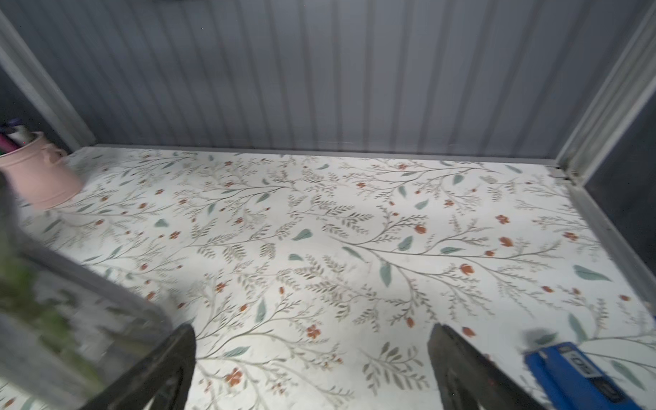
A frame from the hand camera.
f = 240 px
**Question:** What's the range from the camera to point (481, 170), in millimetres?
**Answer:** approx. 448 millimetres

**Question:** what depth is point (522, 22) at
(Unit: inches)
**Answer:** approx. 14.3 inches

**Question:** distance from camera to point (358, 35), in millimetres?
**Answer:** approx. 413 millimetres

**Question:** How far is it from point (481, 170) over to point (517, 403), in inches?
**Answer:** approx. 18.1 inches

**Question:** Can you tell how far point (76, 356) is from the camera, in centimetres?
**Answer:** approx. 17.8 centimetres

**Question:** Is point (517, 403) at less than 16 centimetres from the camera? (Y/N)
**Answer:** Y

